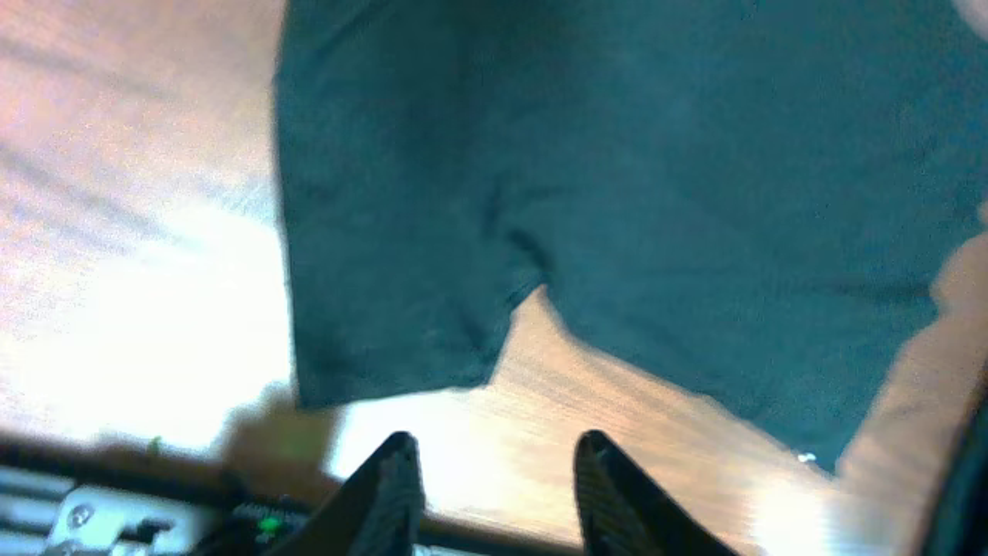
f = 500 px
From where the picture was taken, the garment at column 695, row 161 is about 0.352 m away.
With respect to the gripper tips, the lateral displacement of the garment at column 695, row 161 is 0.140 m right.
